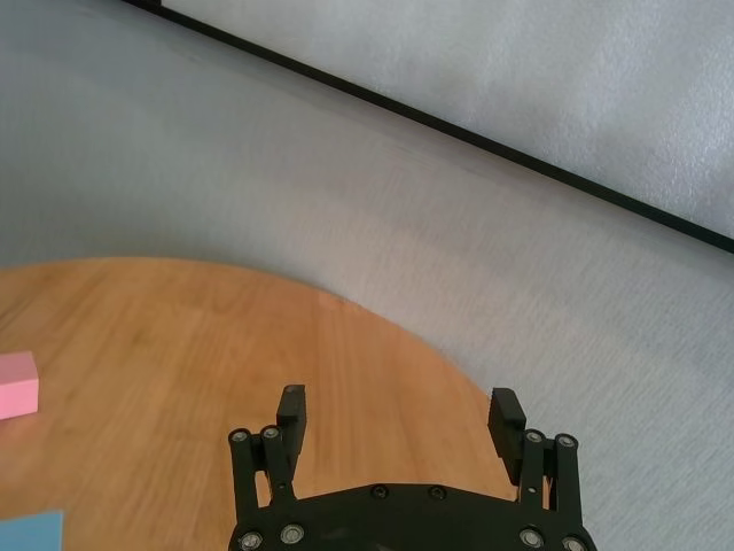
The estimated depth of the spot at <232, 289> from the camera is 522mm.
Comparing the spot at <640, 37> with the spot at <32, 365>, the nearer to the camera is the spot at <32, 365>.
Between the spot at <32, 365> and the spot at <640, 37>, the distance is 534mm.
